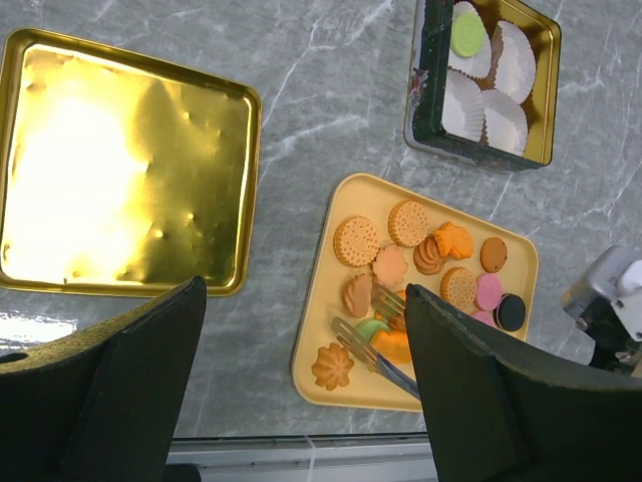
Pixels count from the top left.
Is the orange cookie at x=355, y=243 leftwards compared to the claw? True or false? False
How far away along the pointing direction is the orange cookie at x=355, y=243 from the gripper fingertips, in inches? 6.1
